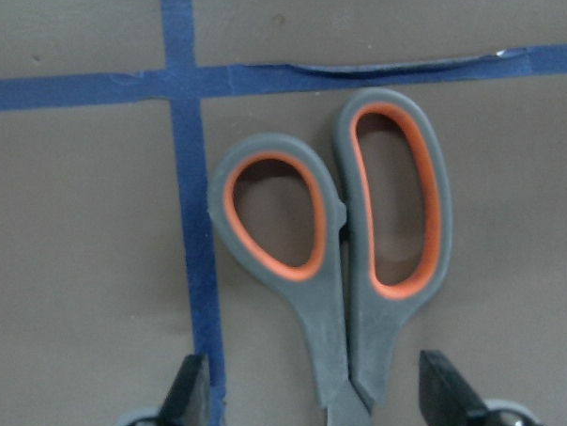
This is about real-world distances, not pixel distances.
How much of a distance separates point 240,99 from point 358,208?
0.173 ft

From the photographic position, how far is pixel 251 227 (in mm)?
148

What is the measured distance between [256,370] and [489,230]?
9.7 centimetres

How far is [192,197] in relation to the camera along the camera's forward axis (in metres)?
0.14

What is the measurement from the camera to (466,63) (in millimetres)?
149

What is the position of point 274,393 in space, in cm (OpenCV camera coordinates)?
(-0.3, 6.4, 15.5)

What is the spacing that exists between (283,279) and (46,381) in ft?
0.29

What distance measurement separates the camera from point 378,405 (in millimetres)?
160

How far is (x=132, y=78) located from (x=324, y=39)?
0.06m

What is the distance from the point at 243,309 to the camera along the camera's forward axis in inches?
5.95

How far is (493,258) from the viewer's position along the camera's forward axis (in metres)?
0.16

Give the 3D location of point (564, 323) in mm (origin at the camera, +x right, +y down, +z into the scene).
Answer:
(105, 41, 163)

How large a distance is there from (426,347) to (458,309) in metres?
0.02

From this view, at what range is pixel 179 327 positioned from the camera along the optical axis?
0.492ft

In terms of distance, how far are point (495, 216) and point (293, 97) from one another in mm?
83

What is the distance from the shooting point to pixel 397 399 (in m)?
0.16

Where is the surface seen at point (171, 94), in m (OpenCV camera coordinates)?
(-0.037, -0.039, 0.142)

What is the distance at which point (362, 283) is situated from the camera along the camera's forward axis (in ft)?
0.47
